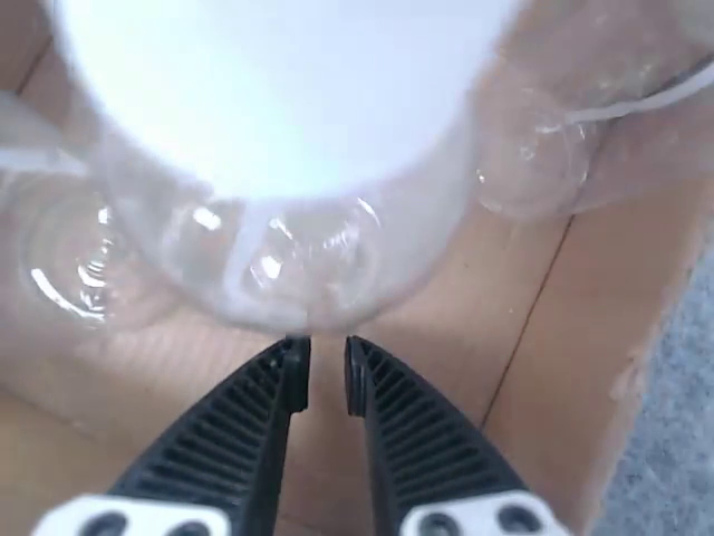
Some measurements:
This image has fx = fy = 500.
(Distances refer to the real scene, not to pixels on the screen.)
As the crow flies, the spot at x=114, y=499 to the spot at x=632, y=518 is 134 mm.
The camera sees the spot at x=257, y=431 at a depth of 97 mm.
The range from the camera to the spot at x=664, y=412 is 145 mm.
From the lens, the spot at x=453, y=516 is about 75 mm away.
